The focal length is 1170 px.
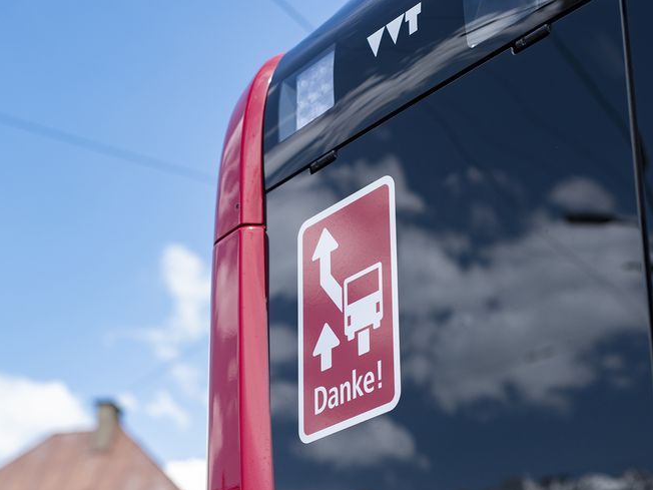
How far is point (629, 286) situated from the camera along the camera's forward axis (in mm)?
1463

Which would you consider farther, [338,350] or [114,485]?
[114,485]

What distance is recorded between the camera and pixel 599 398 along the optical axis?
147 cm

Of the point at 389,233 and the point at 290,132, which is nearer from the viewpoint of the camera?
the point at 389,233

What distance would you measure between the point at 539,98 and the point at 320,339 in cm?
58

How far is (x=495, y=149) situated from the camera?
178cm

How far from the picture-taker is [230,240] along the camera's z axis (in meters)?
2.37

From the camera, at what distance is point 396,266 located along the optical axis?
1.89m

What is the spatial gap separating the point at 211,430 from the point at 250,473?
18cm

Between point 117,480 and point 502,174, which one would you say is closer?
point 502,174

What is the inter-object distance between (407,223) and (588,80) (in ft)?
1.32

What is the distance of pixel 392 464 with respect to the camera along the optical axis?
1806 millimetres

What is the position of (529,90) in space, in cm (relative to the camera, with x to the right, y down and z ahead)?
(30, -23, 175)

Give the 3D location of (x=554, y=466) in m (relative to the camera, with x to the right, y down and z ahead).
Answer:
(0.30, 0.29, 1.52)

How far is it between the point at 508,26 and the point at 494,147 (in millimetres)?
206

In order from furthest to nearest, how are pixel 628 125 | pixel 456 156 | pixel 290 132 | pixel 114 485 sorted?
pixel 114 485 → pixel 290 132 → pixel 456 156 → pixel 628 125

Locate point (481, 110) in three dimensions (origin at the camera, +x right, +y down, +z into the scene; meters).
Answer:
(0.24, -0.21, 1.83)

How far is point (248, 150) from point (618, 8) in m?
1.02

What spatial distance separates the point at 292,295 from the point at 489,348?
0.57 meters

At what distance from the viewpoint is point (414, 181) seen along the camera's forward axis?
193 cm

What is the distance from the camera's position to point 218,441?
2.23 meters

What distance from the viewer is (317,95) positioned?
231cm

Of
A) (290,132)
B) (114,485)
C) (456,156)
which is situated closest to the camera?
(456,156)
